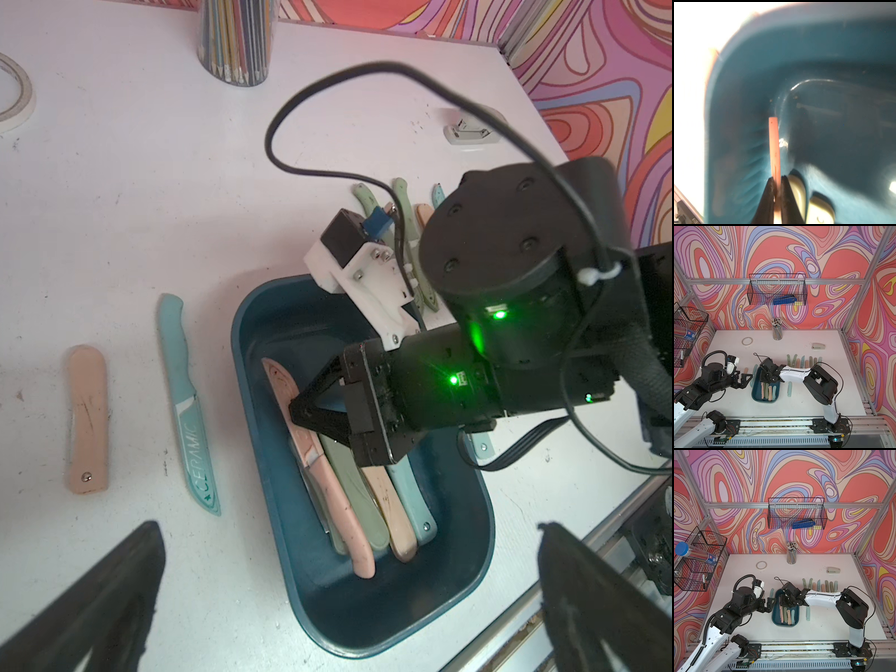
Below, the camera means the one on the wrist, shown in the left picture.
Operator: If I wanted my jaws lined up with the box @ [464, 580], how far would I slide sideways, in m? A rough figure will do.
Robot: Right: 0.08 m.
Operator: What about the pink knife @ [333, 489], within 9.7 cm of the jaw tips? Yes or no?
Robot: No.
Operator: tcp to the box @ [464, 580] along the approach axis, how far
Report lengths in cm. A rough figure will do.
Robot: 10 cm.
